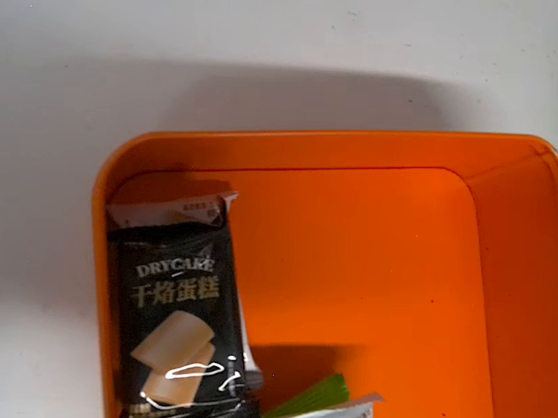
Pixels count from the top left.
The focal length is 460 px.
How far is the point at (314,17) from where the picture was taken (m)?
About 0.234 metres.
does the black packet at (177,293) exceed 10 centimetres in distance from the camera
Yes.
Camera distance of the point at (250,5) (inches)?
About 8.9 inches.
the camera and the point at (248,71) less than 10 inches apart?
Yes.
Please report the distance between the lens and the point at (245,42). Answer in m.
About 0.221 metres.
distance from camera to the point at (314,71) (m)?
About 0.230 metres.
